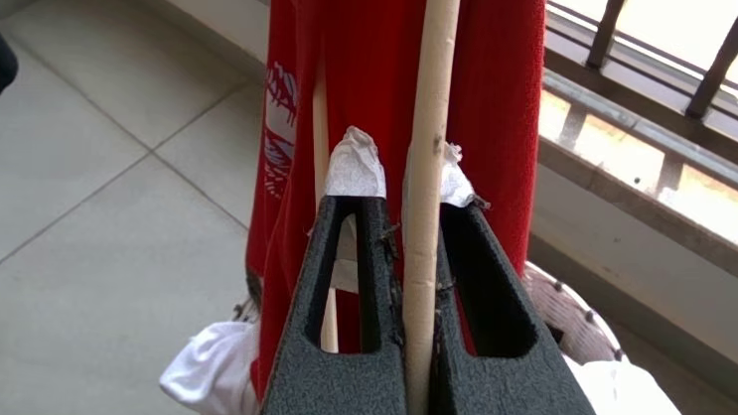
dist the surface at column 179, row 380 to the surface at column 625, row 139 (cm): 60.2
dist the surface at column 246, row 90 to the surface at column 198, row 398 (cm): 86.2
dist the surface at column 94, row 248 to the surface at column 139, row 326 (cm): 18.6
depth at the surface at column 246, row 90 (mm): 1329
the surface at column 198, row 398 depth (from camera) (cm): 58.2
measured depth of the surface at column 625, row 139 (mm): 824
